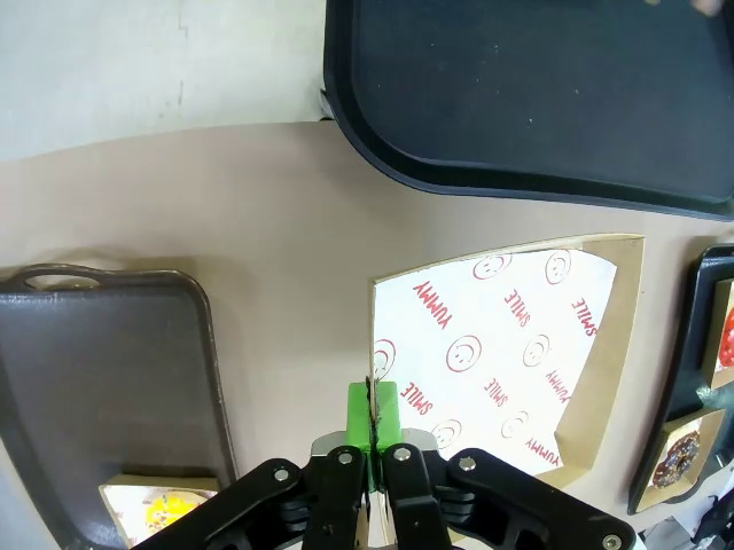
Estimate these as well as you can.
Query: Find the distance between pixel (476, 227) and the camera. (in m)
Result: 0.330 m
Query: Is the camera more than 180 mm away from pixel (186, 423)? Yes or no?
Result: yes
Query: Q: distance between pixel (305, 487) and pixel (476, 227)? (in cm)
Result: 27.5 cm
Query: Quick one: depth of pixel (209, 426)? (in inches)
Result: 13.4 in
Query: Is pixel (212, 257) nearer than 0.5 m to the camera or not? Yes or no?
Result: yes
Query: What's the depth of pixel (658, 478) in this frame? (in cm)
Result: 40.9 cm
